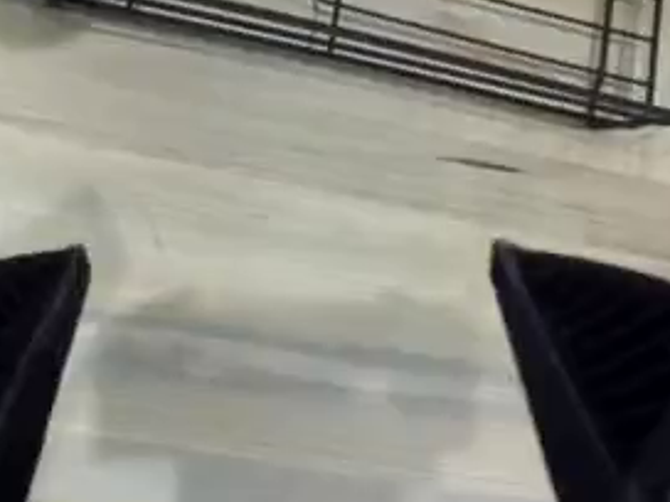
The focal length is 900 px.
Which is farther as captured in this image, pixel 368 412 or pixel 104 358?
pixel 368 412

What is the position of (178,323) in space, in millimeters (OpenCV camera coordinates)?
(-82, 38, 470)

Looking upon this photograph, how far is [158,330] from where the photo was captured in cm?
46.7

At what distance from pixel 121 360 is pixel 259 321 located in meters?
0.074

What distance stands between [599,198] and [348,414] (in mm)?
195

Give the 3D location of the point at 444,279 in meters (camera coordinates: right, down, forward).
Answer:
(0.060, 0.015, 0.509)

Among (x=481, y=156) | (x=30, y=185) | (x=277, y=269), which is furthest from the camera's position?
(x=481, y=156)

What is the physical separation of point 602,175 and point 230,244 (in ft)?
0.735

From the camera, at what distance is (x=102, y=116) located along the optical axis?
0.466m

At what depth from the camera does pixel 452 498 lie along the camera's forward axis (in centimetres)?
50.2

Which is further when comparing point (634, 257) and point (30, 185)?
point (634, 257)

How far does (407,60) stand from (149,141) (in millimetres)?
154

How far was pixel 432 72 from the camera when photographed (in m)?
0.515

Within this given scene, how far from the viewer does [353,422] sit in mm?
491

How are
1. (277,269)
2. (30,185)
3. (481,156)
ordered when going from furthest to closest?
(481,156)
(277,269)
(30,185)

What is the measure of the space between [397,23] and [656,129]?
0.171 metres

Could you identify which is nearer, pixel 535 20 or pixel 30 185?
pixel 30 185

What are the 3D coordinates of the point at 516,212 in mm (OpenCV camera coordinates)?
(103, -22, 522)

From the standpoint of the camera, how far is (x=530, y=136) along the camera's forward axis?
528 mm

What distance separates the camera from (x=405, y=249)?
0.504 meters

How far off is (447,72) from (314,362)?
0.596ft

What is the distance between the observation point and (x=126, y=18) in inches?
18.61

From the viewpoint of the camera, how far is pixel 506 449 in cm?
51.1
